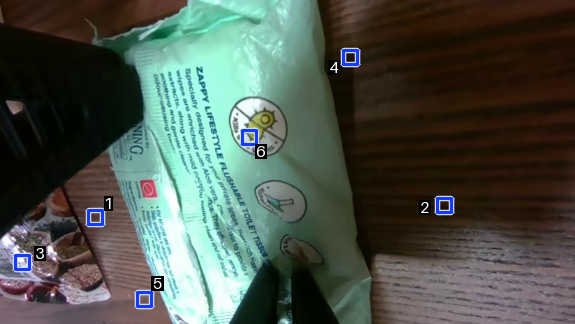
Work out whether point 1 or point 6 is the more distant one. Point 1
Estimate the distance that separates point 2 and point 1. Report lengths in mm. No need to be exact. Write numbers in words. One hundred sixty millimetres
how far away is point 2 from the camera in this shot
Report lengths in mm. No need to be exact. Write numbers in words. Eighty-two millimetres
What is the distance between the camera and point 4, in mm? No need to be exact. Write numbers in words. Seventy-eight millimetres
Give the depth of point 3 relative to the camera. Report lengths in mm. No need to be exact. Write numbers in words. One hundred sixty-one millimetres
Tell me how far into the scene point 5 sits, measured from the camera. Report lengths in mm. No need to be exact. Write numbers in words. One hundred seventy-four millimetres
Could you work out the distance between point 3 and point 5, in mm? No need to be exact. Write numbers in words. Sixty-one millimetres
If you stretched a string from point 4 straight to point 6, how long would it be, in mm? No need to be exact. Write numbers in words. Thirty-one millimetres
